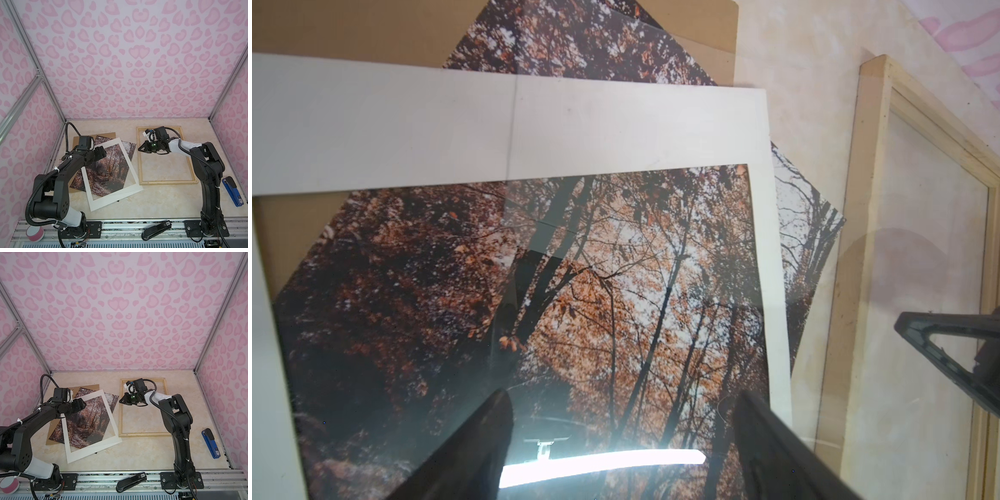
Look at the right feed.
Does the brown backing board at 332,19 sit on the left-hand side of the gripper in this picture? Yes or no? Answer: yes
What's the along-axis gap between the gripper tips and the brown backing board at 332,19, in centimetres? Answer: 8.9cm
